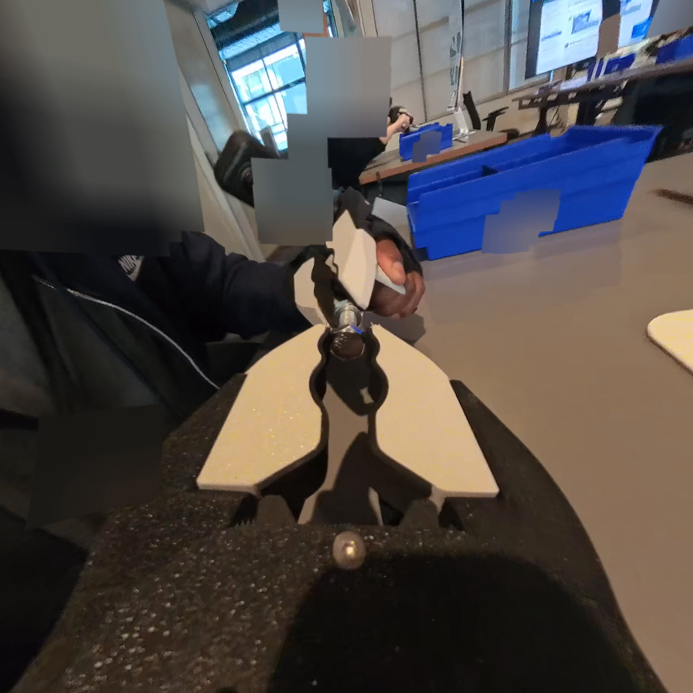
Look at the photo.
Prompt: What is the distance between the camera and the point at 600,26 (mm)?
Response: 2305 mm

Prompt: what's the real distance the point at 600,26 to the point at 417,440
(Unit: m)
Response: 3.940 m

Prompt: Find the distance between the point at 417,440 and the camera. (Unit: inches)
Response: 2.9 in

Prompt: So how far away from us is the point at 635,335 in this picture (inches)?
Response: 9.5 in

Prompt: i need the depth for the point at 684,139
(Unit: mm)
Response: 2262 mm

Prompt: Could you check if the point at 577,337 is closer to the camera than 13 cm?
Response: no

